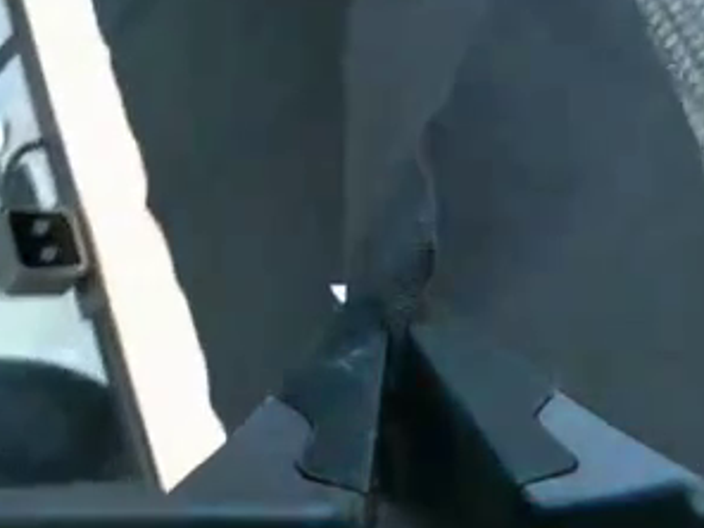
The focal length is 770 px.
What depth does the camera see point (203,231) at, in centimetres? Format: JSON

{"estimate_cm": 40.9}

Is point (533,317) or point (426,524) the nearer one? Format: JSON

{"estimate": "point (426,524)"}

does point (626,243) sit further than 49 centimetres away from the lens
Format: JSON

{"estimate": false}

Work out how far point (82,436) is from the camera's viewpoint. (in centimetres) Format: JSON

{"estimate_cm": 103.6}

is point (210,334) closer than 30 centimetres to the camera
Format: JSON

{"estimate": false}

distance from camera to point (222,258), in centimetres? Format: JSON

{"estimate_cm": 39.9}

